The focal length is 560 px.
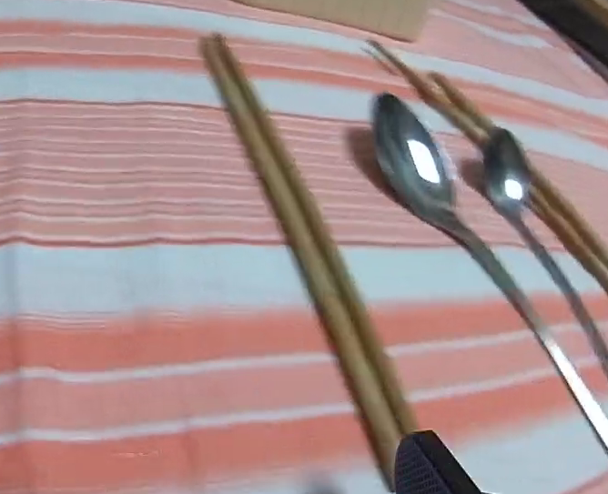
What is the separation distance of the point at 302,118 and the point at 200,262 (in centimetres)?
11.0

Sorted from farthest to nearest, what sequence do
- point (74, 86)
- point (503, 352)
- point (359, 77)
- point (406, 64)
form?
point (406, 64)
point (359, 77)
point (74, 86)
point (503, 352)

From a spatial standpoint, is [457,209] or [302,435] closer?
[302,435]

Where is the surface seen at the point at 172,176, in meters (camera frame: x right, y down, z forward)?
(-0.046, -0.025, 0.194)

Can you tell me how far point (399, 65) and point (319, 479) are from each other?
0.26 metres

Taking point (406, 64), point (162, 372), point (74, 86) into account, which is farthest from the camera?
point (406, 64)

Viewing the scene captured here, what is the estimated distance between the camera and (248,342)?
15.6 cm

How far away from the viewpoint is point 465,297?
8.08 inches

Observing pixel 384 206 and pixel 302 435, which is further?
pixel 384 206

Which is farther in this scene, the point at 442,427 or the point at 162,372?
the point at 442,427

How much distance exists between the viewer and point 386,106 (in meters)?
0.24

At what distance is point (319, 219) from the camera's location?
0.20 meters

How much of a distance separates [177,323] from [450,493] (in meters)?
0.09

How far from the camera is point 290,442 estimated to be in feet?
0.45

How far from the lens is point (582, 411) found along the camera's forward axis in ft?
0.61

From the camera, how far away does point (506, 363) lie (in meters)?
0.19

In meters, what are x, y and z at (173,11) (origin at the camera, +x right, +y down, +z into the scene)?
(-0.068, -0.135, 0.294)

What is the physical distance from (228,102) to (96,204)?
0.298 feet

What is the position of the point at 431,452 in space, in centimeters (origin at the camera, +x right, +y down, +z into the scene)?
(2.7, 3.9, 10.4)

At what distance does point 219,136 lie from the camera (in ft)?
0.72

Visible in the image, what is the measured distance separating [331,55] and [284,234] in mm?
165

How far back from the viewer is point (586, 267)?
25.8 cm

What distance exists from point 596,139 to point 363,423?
0.36 m
